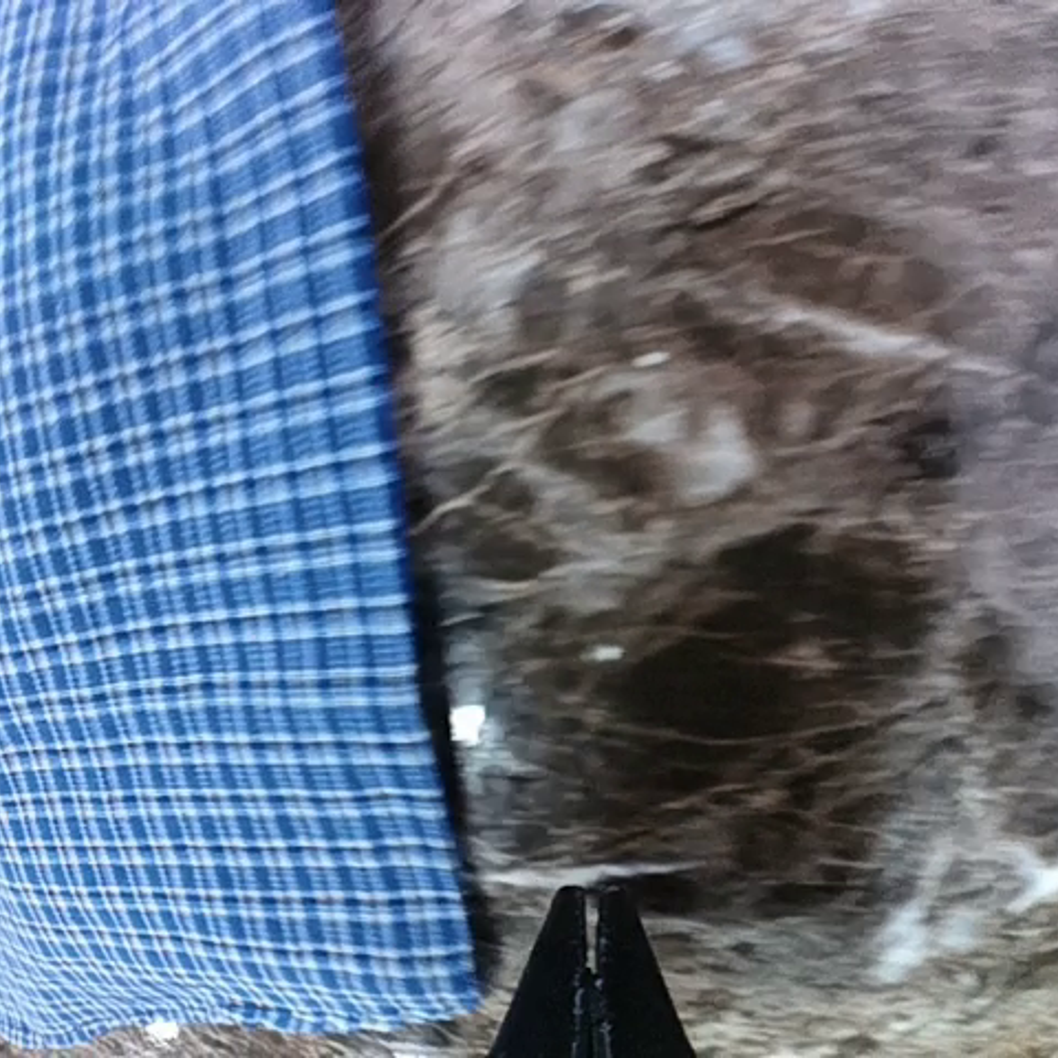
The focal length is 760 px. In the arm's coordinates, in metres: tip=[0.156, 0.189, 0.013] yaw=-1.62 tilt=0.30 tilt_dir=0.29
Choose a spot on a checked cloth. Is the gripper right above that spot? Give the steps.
Checked cloth: at (175, 805)
Spot straight below the gripper: (596, 889)
Gap right in the image ≈ -0.066 m
Gap up in the image ≈ 0.009 m
Image right, in the arm's axes = (cos(yaw), sin(yaw)) = (cos(-1.62), sin(-1.62)) = (-0.049, -0.999)
Image up, in the arm's axes = (-sin(yaw), cos(yaw)) = (0.999, -0.049)
Move = gap right * image right + gap up * image up = -0.066 * (-0.049, -0.999) + 0.009 * (0.999, -0.049) = (0.012, 0.065) m
New position = tip + move = (0.156, 0.189) + (0.012, 0.065) = (0.168, 0.254) m
Length of the move = sqrt(0.012^2 + 0.065^2) = 0.066 m
Lined up (within 0.02 m)? 0.066 >= 0.02, so no
